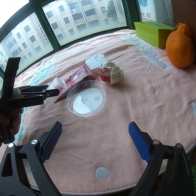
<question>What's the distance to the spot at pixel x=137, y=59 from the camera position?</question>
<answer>I'd estimate 0.265 meters.</answer>
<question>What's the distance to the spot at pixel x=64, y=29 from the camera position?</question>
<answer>I'd estimate 0.496 meters.</answer>
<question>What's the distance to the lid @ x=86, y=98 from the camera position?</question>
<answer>I'd estimate 0.219 meters.</answer>
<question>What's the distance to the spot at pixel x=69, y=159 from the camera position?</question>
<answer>I'd estimate 0.137 meters.</answer>
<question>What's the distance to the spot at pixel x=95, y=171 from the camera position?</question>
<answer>I'd estimate 0.116 meters.</answer>
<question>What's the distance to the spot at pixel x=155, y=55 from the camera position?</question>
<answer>I'd estimate 0.260 meters.</answer>
